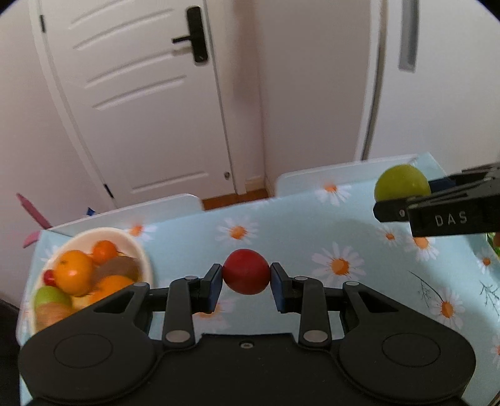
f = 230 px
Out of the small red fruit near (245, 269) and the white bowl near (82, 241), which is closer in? The small red fruit sits closer.
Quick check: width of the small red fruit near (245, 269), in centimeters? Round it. Probably around 3 cm.
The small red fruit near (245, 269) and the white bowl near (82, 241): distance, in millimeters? Somewhere around 281 mm.
